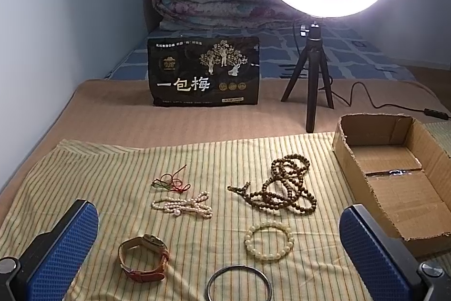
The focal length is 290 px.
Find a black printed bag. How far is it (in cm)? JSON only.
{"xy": [204, 78], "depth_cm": 60.8}
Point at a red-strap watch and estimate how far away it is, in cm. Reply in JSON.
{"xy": [144, 257], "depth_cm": 31.7}
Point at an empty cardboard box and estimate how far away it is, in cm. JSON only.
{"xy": [448, 197], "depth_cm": 33.2}
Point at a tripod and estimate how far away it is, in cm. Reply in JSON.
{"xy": [315, 88], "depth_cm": 53.5}
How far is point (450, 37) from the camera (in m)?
1.606
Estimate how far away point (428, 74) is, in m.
1.652
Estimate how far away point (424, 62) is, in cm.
174.4
